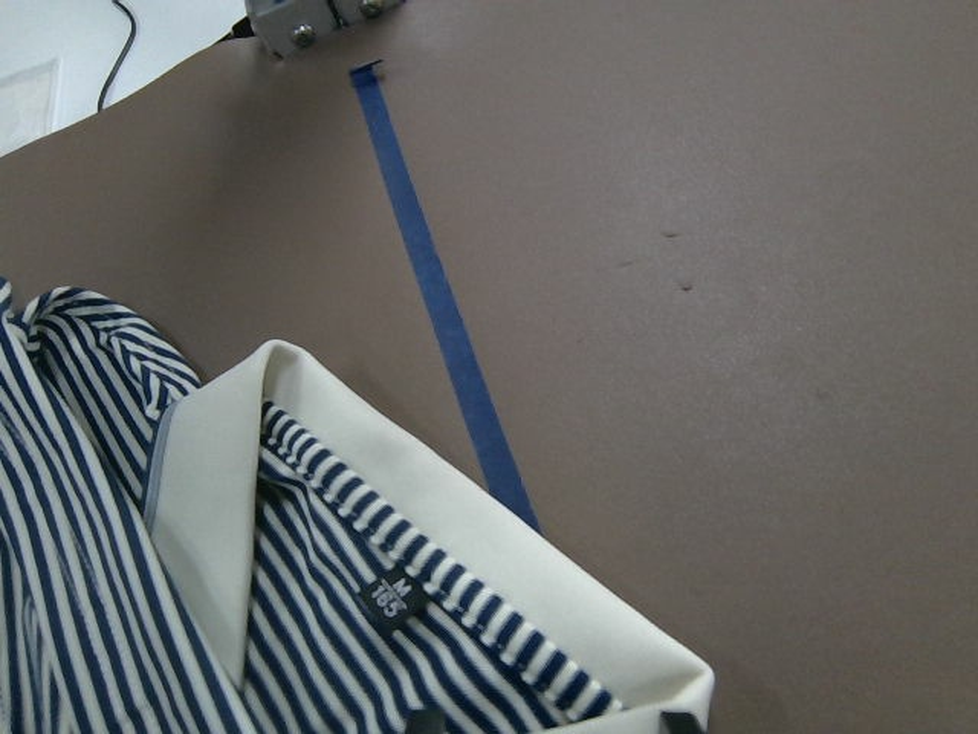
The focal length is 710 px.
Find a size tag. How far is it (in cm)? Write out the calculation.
Position in the image: (395, 597)
Edges: (372, 615), (415, 581)
Span in the image = sqrt((415 - 372)**2 + (615 - 581)**2) = 55 px
Actual span ~ 1.4 cm
Distance = focal length * actual span / span in the image = 710 * 1.4 / 55 = 18.1 cm
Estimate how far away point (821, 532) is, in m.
0.179
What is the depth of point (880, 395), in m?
0.191
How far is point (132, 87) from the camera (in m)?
0.533
